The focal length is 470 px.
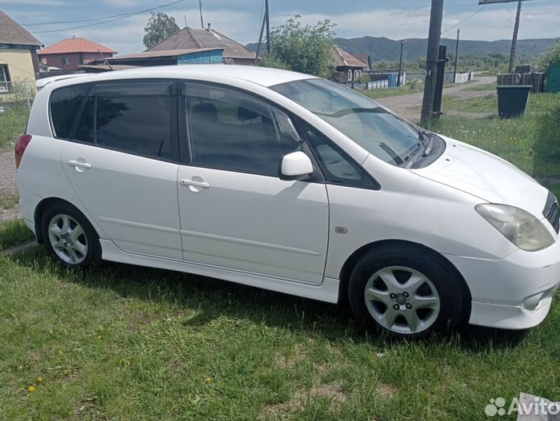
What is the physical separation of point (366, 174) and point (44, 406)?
7.67 ft

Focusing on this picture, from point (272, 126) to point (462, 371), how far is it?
6.55 feet

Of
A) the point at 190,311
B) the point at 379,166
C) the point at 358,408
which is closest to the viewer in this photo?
the point at 358,408

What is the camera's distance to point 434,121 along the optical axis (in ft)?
38.0

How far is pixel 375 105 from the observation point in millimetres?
4126

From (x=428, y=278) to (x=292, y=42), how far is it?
110 feet

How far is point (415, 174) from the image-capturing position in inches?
116

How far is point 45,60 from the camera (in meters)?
71.2

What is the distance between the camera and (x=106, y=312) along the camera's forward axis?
360 cm

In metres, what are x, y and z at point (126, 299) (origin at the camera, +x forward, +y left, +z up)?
(3.80, 1.24, -0.72)

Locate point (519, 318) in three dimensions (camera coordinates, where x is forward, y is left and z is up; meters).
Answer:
(2.76, -1.42, -0.64)

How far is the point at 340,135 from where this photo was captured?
122 inches

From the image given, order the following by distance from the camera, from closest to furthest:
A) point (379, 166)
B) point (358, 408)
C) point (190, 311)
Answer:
1. point (358, 408)
2. point (379, 166)
3. point (190, 311)

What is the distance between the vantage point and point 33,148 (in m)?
4.16

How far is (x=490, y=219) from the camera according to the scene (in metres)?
2.72

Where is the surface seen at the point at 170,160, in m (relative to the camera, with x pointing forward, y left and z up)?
(3.55, 0.83, 0.38)

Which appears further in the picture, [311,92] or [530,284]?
[311,92]

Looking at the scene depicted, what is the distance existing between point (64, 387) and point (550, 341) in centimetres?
299

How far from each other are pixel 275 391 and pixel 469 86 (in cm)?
4501

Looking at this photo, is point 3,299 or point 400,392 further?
point 3,299

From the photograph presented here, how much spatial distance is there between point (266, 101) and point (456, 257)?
65.4 inches

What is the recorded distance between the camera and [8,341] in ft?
10.8

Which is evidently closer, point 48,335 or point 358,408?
point 358,408
